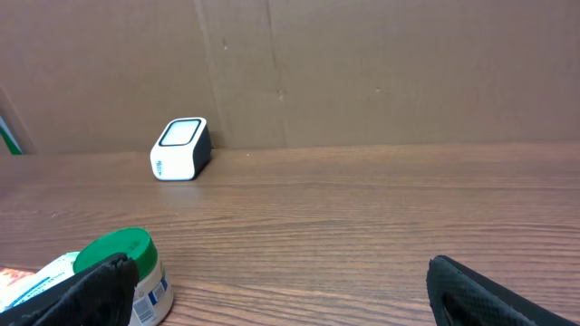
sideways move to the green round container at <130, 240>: Left by 5.9 inches.
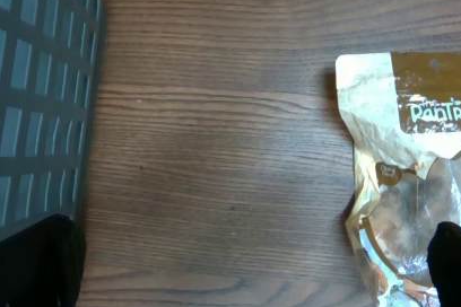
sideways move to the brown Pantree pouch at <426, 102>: Right by 5.1 inches.
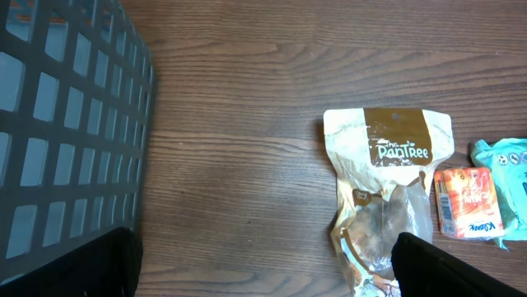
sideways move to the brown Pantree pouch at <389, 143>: Right by 5.0 inches.
